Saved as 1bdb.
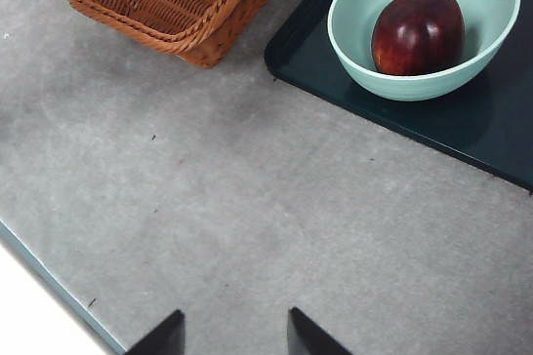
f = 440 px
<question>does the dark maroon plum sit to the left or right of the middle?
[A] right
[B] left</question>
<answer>A</answer>
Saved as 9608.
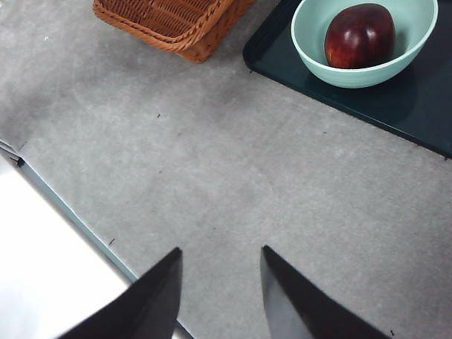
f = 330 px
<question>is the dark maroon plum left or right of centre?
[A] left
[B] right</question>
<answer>B</answer>
